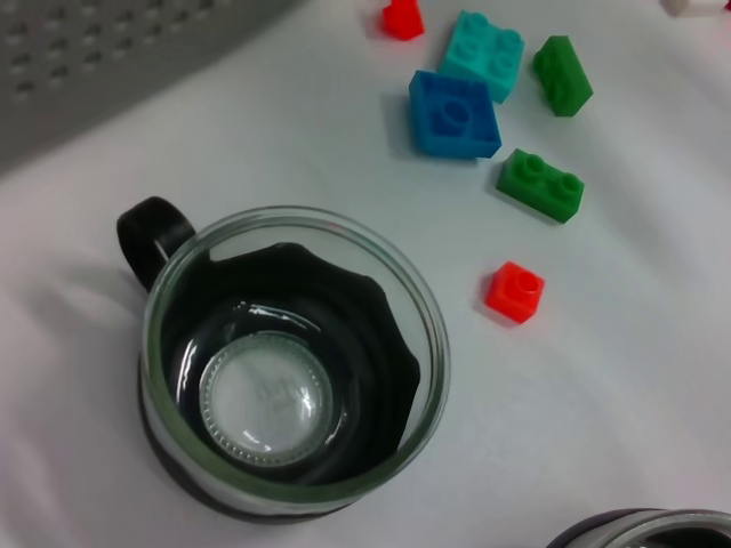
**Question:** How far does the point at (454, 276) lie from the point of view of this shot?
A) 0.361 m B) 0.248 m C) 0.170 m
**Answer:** B)

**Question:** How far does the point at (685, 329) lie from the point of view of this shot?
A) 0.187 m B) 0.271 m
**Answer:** B)

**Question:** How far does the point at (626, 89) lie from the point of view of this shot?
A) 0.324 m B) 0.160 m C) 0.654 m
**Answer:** A)

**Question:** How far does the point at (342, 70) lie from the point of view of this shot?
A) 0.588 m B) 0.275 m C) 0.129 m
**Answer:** B)

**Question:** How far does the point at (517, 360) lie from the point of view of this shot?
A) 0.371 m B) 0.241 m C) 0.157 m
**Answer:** B)

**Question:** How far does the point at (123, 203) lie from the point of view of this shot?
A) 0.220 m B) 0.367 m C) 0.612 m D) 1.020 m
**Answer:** A)

